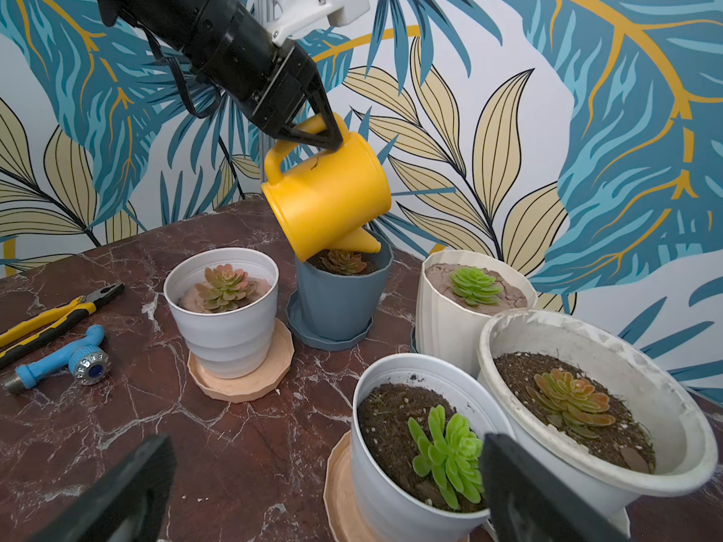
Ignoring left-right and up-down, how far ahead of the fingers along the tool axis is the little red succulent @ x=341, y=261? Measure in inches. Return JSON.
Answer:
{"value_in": 12.6}
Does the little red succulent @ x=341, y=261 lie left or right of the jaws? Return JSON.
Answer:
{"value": "right"}
